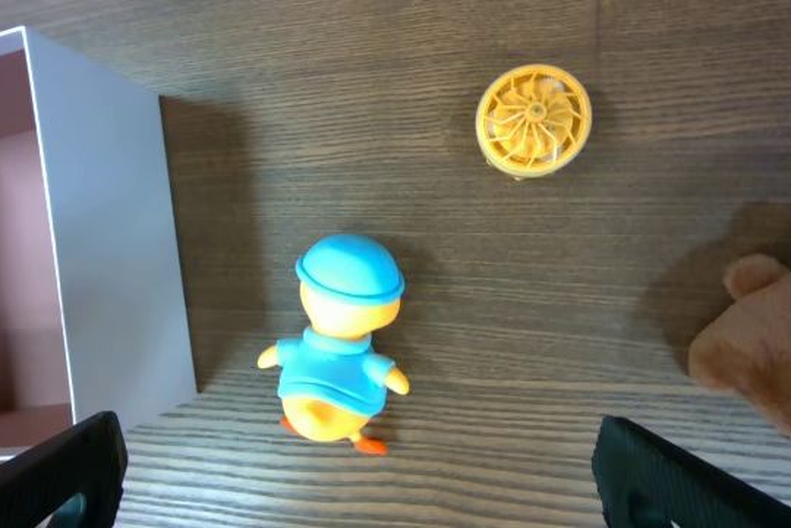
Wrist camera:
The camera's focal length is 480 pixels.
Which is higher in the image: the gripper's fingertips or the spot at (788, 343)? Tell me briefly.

In the image, the spot at (788, 343) appears higher than the gripper's fingertips.

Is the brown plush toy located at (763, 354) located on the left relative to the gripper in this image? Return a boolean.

false

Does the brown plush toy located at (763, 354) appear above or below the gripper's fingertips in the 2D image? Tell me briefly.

In the 2D image, the brown plush toy located at (763, 354) is above the gripper's fingertips.

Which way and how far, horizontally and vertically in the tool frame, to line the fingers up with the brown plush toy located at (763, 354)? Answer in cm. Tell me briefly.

Move 15.2cm to the right and 3.5cm down.

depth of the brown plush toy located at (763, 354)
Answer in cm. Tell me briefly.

That's 17.9cm.

